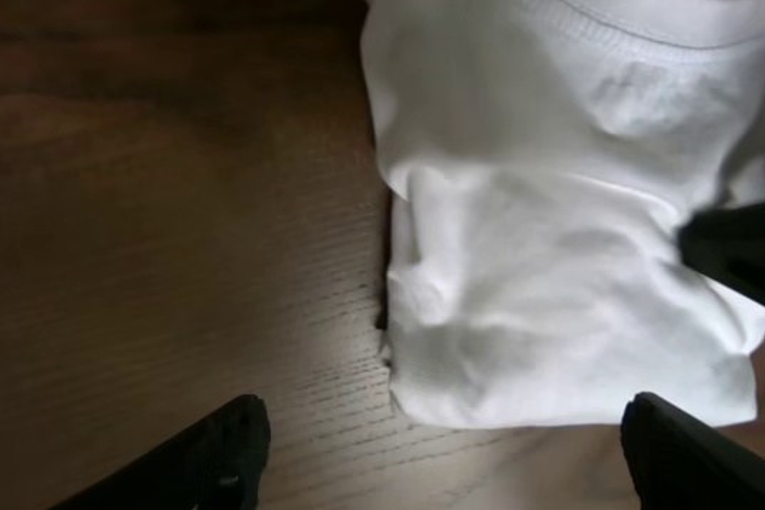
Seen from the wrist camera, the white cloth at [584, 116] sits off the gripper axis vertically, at 0.045 meters up.
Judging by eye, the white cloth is 0.160 meters from the camera.
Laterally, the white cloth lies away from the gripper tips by 0.048 meters right.
